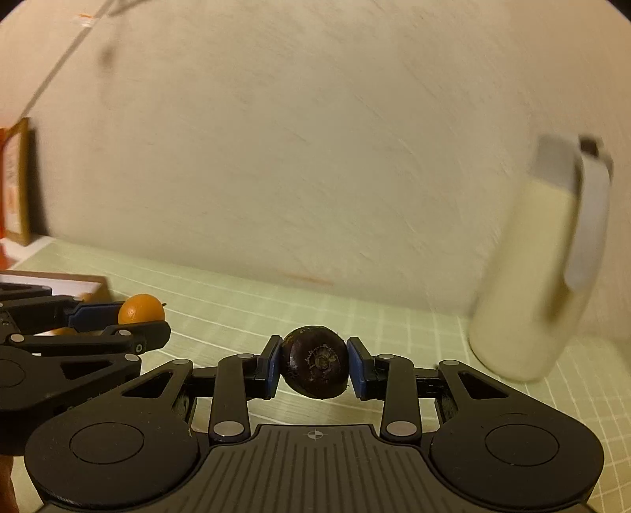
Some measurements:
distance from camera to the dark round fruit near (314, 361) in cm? 12.4
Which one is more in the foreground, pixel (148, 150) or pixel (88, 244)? pixel (148, 150)
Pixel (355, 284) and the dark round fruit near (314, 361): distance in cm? 31.6
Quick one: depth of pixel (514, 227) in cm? 26.0
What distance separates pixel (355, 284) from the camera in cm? 43.4
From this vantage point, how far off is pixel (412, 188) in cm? 35.3
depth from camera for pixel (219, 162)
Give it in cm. 39.5
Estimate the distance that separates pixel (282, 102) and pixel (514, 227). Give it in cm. 31.7
